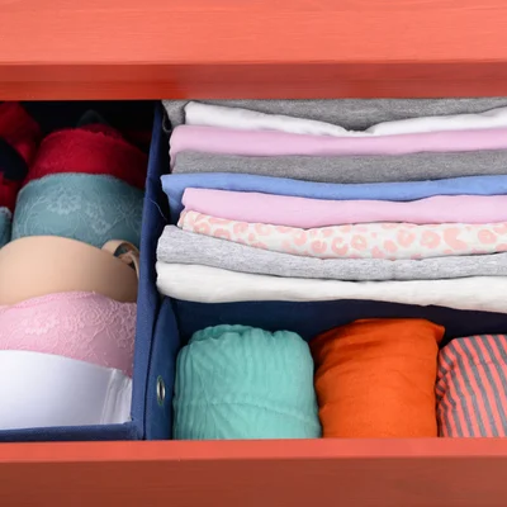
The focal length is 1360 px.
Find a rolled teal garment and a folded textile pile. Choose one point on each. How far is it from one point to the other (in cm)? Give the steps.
Rolled teal garment: pixel (245, 385), depth ≈ 80.9 cm
Folded textile pile: pixel (365, 204), depth ≈ 80.1 cm
Gap in the image plane ≈ 12.9 cm
Depth gap = 80.9 - 80.1 = 0.8 cm
Total distance = √(gap in the image plane² + depth gap²) = √(12.9² + 0.8²) = 12.9 cm
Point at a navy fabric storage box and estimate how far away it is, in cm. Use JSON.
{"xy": [331, 317], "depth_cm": 83.5}
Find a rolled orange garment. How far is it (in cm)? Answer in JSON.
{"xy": [378, 379], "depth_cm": 81.4}
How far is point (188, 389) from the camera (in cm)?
81.8
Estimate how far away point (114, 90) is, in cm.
75.5
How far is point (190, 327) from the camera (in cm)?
84.3
